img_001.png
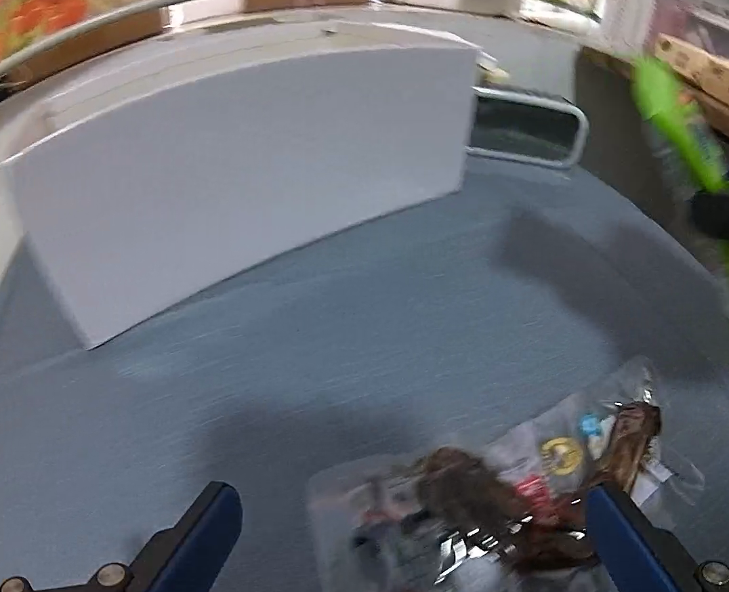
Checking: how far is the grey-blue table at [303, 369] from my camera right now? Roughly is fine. 189 millimeters.
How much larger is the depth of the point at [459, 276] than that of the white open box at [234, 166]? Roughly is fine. 37 millimeters.
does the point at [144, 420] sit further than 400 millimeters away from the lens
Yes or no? No.
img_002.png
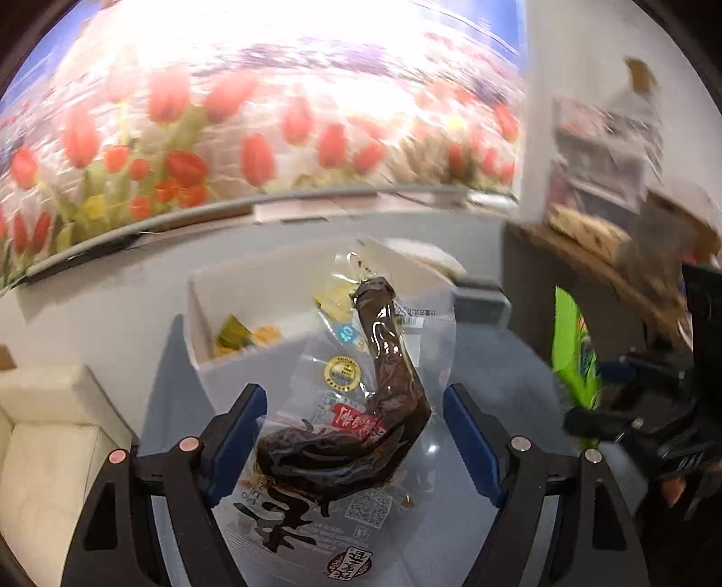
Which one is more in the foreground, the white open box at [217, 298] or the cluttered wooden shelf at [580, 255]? The white open box.
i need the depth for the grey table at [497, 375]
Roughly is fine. 345 millimeters.
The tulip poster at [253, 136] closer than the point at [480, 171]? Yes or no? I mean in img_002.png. Yes.
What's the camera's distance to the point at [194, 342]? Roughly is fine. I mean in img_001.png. 203 millimeters.
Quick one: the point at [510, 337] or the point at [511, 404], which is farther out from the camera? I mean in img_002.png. The point at [510, 337].
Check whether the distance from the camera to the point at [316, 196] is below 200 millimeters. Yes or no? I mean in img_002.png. No.
